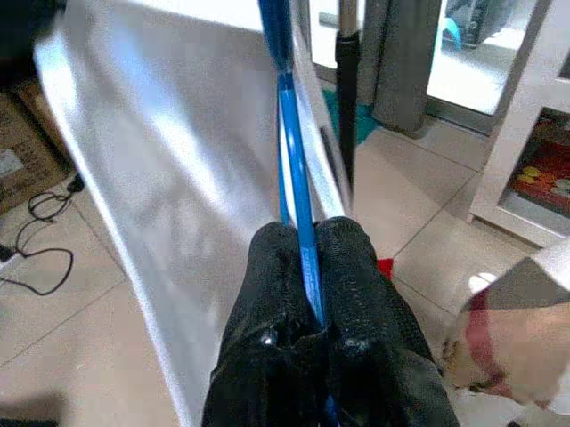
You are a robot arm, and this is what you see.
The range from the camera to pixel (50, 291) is 109cm.
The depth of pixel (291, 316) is 6cm.
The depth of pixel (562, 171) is 84cm.
